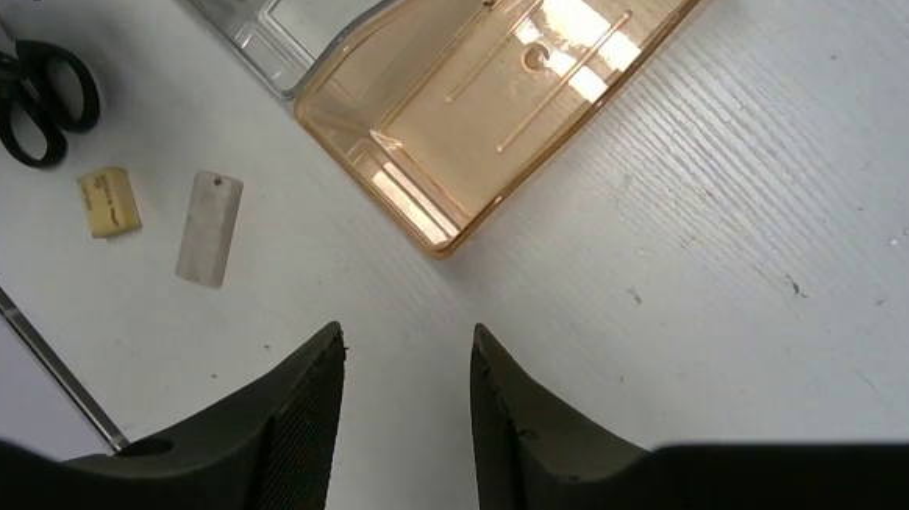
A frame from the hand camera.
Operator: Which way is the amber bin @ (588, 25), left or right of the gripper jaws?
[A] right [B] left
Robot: A
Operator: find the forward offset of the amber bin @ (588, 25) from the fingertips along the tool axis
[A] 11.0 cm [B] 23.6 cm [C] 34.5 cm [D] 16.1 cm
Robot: D
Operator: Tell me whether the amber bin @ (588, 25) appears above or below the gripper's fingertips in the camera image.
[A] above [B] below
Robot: A
